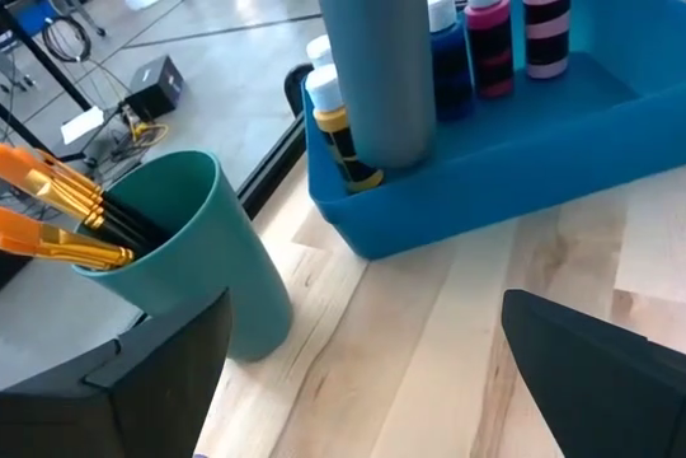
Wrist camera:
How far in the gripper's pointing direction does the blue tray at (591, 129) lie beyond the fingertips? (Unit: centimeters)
13.1 centimeters
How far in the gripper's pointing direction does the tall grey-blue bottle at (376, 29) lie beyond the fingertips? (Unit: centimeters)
11.1 centimeters
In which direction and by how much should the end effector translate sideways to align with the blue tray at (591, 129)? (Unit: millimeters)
Right 130 millimeters
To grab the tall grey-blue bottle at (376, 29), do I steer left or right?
Right
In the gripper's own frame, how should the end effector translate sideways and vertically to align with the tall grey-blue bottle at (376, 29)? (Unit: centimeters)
Right 1.0 centimeters / up 7.9 centimeters
